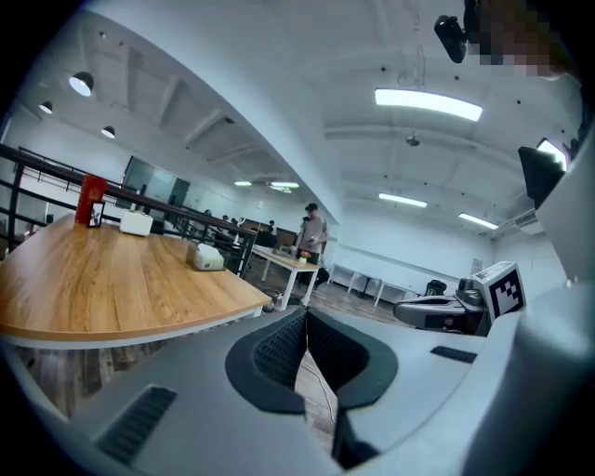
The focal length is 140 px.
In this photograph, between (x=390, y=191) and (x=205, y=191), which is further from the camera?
(x=205, y=191)

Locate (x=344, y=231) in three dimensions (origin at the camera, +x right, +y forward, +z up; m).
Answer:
(1.578, 5.146, 0.168)

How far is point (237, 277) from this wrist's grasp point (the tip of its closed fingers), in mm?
776

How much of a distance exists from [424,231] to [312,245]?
4059mm

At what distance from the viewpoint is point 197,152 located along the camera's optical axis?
504.4 cm

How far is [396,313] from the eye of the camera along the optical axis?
184mm

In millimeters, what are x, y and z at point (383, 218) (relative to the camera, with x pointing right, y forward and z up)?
(2886, 4605, 623)

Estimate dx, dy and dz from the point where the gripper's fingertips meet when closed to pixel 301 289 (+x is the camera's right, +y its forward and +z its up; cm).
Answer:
(-1.7, 313.6, -121.5)

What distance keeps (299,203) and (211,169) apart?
474.6cm

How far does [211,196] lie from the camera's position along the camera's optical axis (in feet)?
19.70

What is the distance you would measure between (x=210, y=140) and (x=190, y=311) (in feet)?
20.51

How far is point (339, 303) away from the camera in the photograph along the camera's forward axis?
124.54 inches

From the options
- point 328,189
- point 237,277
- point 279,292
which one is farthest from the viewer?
point 328,189

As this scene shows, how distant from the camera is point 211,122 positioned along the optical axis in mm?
3135

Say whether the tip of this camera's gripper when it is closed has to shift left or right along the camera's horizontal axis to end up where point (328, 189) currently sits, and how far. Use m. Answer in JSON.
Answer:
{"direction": "right", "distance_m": 0.709}

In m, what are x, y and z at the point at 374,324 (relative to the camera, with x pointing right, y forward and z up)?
(0.044, 0.072, -0.054)

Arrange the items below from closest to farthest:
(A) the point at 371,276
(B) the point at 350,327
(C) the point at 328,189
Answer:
(B) the point at 350,327, (C) the point at 328,189, (A) the point at 371,276

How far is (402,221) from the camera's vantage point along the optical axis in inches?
169.64

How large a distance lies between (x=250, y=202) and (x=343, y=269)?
16.869 feet

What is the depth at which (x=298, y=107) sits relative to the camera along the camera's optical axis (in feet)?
6.29

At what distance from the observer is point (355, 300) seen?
3.67 meters

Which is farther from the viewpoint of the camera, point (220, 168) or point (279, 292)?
point (220, 168)

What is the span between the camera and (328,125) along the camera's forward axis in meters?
2.60

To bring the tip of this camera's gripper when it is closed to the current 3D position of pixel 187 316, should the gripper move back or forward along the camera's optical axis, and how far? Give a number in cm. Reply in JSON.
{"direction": "forward", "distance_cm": 20.2}

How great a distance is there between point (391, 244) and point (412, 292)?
170.5 cm

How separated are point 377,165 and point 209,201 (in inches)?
273.26
